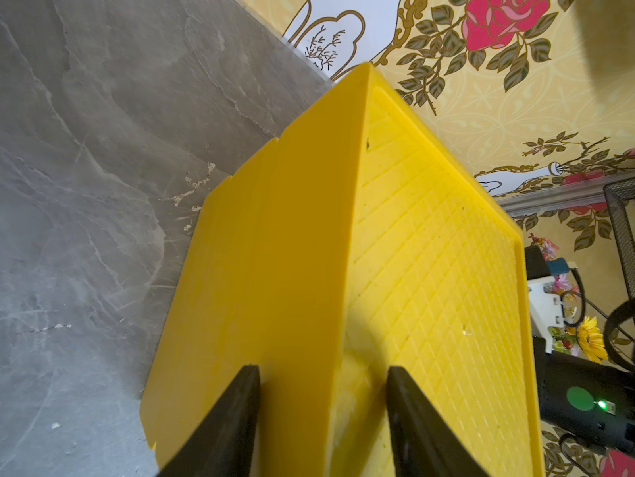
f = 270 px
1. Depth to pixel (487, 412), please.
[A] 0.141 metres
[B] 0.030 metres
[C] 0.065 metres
A
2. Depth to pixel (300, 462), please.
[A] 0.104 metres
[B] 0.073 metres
B
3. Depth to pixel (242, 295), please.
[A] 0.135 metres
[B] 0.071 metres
A
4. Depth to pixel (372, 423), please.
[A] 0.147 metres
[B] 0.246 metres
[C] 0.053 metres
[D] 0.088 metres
D
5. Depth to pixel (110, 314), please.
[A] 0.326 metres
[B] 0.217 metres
B
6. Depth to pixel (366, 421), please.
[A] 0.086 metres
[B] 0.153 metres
A
